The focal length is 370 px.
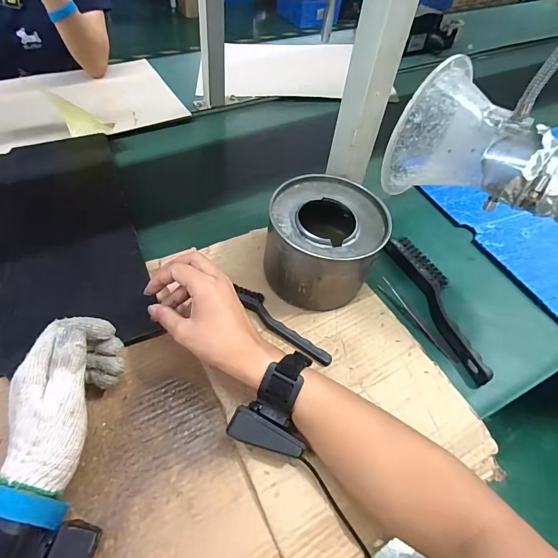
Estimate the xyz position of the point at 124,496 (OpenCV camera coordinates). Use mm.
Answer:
(-143, 198, 344)

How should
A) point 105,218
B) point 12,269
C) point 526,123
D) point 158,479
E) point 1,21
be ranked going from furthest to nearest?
1. point 1,21
2. point 105,218
3. point 12,269
4. point 526,123
5. point 158,479

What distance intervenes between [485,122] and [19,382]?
525 mm

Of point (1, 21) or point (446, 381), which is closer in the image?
point (446, 381)

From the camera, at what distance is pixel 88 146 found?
65.2cm

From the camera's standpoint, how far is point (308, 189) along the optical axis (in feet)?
1.567

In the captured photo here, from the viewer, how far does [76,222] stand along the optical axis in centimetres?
53.4

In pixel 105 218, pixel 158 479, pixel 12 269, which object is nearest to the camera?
pixel 158 479

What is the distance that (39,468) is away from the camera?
0.943 ft

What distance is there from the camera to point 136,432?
14.81 inches

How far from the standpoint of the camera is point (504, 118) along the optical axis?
417mm

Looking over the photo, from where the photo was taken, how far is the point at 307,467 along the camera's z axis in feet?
1.222

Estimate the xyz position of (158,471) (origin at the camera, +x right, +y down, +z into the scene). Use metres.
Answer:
(-0.117, 0.182, 0.359)

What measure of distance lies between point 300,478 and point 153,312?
217mm

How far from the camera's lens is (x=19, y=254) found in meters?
0.475

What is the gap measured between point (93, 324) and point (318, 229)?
315 millimetres

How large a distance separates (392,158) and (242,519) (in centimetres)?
41.7

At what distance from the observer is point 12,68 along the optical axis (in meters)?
0.829

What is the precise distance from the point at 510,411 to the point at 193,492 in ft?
3.735

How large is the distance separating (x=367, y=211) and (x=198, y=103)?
0.536 metres

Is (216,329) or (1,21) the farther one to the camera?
(1,21)

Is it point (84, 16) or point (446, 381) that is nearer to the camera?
point (446, 381)

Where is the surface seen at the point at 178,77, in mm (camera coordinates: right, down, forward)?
(-252, -507, 880)
